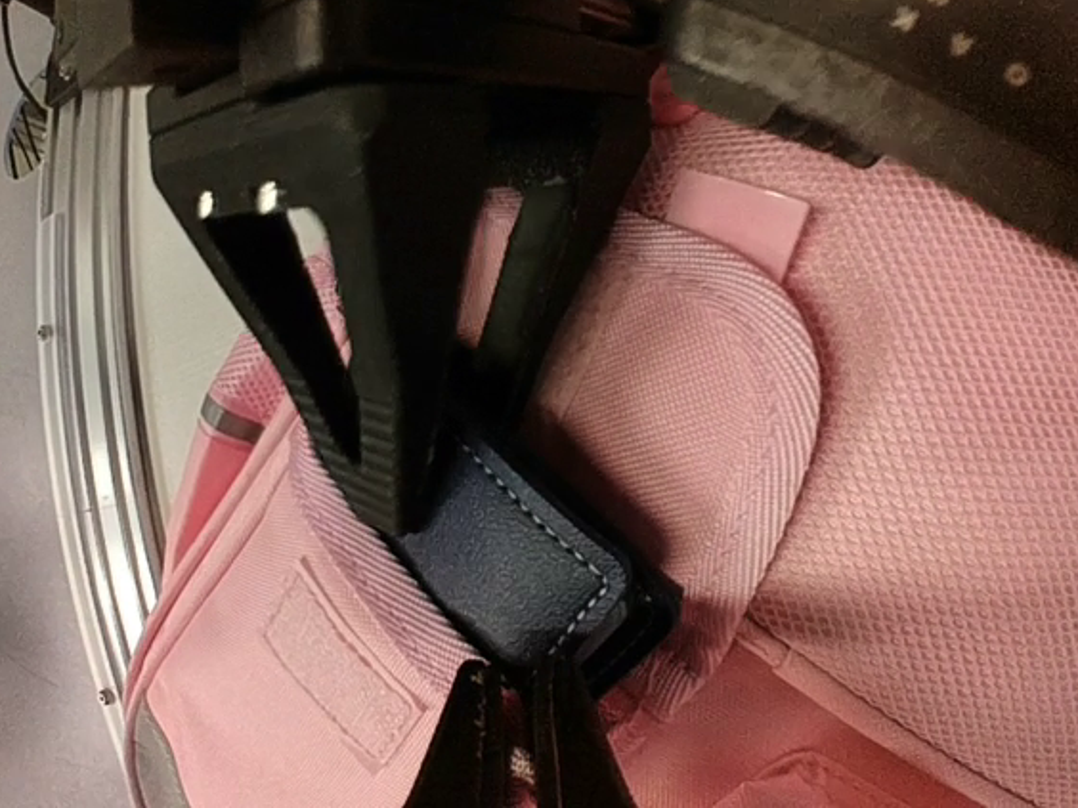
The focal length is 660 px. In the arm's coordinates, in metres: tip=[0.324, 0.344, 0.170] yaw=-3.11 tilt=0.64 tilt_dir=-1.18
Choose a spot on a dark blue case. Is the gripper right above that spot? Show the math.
Dark blue case: at (507, 570)
Going straight down, the gripper lands at: (642, 533)
Error right in the picture: about -0.008 m
Error up in the picture: about 0.016 m, ignoring height (the point only appears below the landing spot because of the viewpoint)
Picture right, in the arm's axes = (cos(yaw), sin(yaw)) = (cos(-3.11), sin(-3.11)) = (-1.000, -0.032)
Picture up, in the arm's axes = (-sin(yaw), cos(yaw)) = (0.032, -1.000)
Move = error right * picture right + error up * picture up = -0.008 * (-1.000, -0.032) + 0.016 * (0.032, -1.000) = (0.009, -0.016) m
Target = tip + move = (0.324, 0.344) + (0.009, -0.016) = (0.333, 0.328) m
Distance to move = sqrt(0.009^2 + (-0.016)^2) = 0.018 m
Lined up (within 0.02 m)? 0.018 < 0.02, so yes
